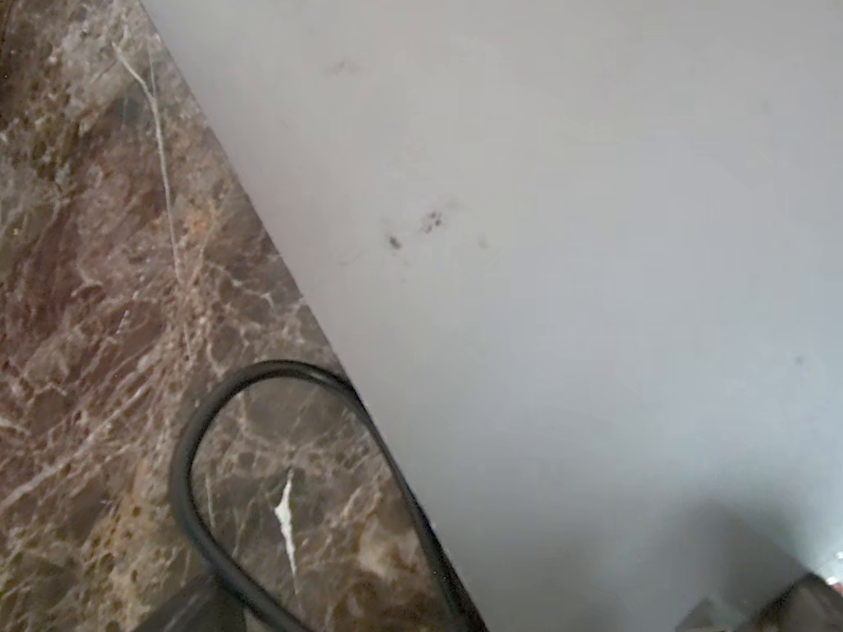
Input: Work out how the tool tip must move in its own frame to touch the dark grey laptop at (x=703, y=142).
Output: right 3.7 centimeters, up 6.5 centimeters, forward 4.0 centimeters
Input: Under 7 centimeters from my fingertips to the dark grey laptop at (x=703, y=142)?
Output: no
